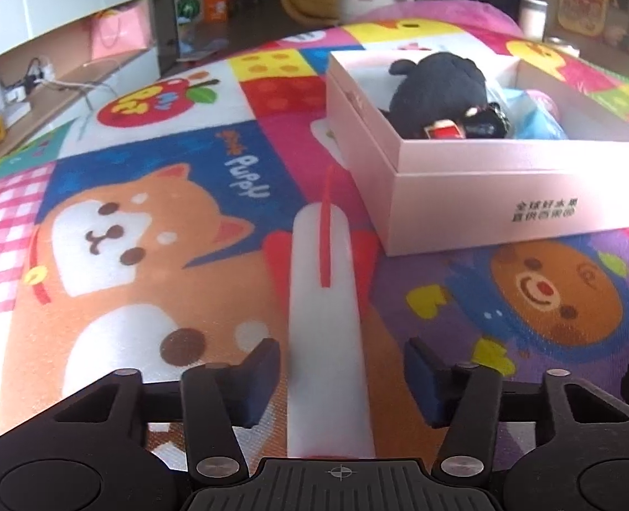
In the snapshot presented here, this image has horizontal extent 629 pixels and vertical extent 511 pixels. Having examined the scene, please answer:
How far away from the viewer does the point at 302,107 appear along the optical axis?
0.40 metres

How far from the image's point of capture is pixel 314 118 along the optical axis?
0.37 m

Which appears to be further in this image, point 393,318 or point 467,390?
point 393,318

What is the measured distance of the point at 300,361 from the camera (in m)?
0.14

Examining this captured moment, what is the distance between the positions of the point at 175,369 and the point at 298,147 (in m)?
0.21

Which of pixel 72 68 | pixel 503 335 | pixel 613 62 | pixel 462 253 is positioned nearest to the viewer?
pixel 503 335

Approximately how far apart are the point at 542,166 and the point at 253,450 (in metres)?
0.20

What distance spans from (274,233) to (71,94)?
163.1cm

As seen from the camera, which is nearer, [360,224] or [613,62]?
[360,224]

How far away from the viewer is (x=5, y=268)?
21.9 cm

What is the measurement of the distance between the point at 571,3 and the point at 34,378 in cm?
228.7

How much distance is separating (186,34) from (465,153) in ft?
10.06

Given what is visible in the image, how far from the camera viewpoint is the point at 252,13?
3796 mm

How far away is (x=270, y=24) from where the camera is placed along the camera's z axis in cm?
324.3

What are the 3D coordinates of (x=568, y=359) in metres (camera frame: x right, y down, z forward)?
(0.118, 0.050, 0.163)

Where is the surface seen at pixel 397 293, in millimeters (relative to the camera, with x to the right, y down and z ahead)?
(41, 19, 202)

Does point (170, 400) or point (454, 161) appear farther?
point (454, 161)

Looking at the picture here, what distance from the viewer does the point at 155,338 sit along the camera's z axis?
0.18 meters

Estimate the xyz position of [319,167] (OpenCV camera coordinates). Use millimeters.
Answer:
(3, -64, 299)

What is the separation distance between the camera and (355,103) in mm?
248

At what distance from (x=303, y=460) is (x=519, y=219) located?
0.20 m

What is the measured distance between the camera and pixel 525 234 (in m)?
0.22

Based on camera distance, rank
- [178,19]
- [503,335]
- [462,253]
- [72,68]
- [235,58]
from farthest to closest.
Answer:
[178,19] > [72,68] > [235,58] > [462,253] > [503,335]
